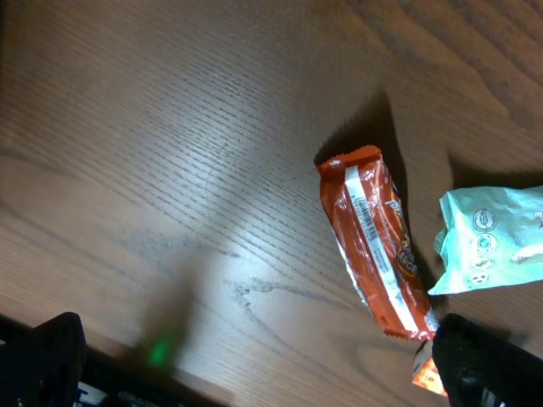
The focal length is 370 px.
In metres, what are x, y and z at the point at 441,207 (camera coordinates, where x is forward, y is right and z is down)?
(0.243, 0.111, 0.003)

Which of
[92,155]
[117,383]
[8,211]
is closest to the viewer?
[92,155]

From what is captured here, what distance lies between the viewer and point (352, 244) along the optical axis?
250 mm

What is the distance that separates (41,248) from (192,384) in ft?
0.68

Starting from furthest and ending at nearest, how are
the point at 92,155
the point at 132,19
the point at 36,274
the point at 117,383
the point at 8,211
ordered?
the point at 117,383
the point at 36,274
the point at 8,211
the point at 92,155
the point at 132,19

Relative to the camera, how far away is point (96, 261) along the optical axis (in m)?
0.32

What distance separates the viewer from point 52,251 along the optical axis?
32.3cm

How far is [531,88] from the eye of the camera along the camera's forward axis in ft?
0.73

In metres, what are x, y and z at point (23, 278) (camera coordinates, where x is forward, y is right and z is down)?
(0.342, -0.240, 0.073)

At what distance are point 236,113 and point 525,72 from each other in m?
0.18

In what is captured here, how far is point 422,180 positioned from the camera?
25.7 centimetres

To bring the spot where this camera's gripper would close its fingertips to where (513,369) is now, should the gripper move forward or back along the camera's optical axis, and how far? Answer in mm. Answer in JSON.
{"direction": "back", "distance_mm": 25}

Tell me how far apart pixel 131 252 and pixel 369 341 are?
0.737ft

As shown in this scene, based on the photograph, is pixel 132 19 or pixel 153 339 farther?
pixel 153 339

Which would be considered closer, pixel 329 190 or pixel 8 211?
pixel 329 190

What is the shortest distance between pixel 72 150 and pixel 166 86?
0.10 m

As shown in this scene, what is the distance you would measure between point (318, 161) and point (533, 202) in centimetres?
13.5

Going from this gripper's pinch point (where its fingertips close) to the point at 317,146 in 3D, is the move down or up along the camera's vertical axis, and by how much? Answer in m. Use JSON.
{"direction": "up", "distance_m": 0.073}

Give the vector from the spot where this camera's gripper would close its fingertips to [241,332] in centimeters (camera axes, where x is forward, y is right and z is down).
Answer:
(24.8, -2.4, 8.8)

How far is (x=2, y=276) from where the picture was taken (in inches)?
13.53

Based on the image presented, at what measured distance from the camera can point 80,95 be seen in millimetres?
253

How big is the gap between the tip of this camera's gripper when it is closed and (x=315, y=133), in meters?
0.18

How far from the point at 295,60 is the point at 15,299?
0.35 meters

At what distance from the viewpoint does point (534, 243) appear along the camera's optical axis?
23.1 centimetres

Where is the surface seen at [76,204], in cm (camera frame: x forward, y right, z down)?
(29.6, -16.1, 0.0)

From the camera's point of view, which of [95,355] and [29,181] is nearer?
[29,181]

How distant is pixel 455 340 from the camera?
3.47 inches
